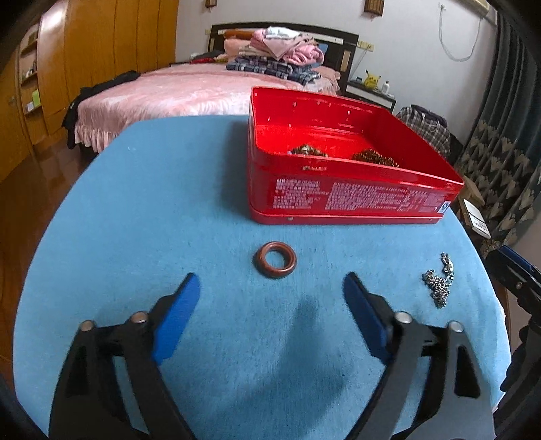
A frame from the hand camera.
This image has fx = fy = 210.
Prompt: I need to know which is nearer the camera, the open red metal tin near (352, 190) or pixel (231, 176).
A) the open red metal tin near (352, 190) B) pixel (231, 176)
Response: A

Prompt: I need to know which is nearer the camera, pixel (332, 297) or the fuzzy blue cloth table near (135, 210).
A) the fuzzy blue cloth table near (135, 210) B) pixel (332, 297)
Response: B

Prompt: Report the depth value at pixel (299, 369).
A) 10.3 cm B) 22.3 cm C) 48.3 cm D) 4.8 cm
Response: A

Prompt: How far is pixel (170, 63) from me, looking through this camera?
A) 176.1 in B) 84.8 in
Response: B

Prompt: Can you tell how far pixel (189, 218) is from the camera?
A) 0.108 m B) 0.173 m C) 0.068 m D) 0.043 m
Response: B

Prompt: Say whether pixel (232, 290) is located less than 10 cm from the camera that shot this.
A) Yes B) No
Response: B

